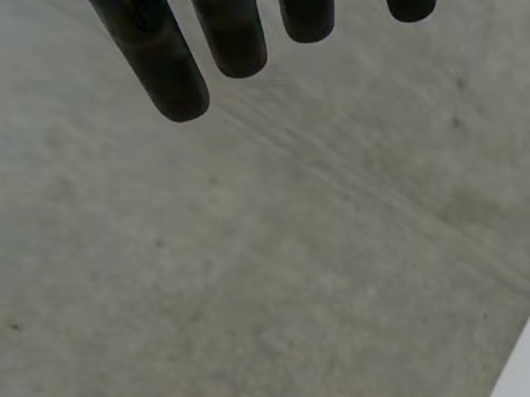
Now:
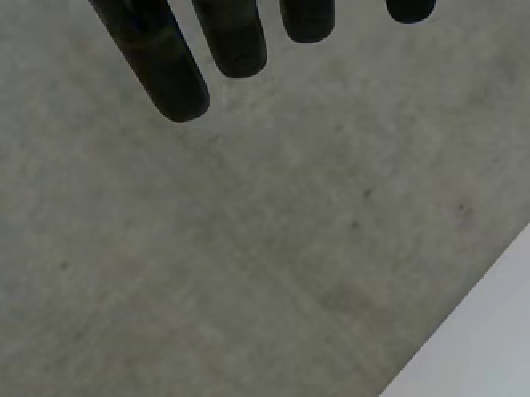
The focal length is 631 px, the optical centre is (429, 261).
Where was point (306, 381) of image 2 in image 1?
[450, 310]
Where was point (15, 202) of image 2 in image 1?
[89, 189]
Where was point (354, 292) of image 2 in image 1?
[476, 198]
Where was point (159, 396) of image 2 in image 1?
[298, 361]
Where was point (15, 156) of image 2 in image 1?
[74, 139]
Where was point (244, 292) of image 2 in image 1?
[356, 227]
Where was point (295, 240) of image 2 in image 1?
[396, 156]
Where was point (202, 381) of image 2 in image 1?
[339, 336]
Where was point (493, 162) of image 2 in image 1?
out of view
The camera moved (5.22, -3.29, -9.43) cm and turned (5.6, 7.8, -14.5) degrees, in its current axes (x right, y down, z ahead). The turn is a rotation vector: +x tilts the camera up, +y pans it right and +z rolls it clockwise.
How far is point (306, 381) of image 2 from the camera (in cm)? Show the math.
In image 1: (450, 310)
Lens distortion: small
With the camera's turn undone = (450, 310) rotated by (-5.6, -7.8, 14.5) degrees = (343, 365)
Disparity in x = 343 − 306 = 37 px
Pixels from centre = 343 − 429 = -86 px
Depth = (focal length × move right − pixels from centre × move ahead) ÷ disparity = (631 × 5.22 − (-86) × (-9.43)) ÷ 37 = (3293.82 − 810.98) ÷ 37 = 2482.84 ÷ 37 = 67.1 cm
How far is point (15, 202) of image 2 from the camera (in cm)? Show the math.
In image 1: (89, 189)
Lens distortion: small
With the camera's turn undone = (89, 189) rotated by (-5.6, -7.8, 14.5) degrees = (-1, 147)
Disparity in y = 147 − 202 = -55 px
Pixels from centre = 147 − 261 = -114 px
Depth = (focal length × move down − pixels from centre × move ahead) ÷ disparity = (631 × (-3.29) − (-114) × (-9.43)) ÷ (-55) = (-2075.99 − 1075.02) ÷ (-55) = -3151.01 ÷ (-55) = 57.3 cm
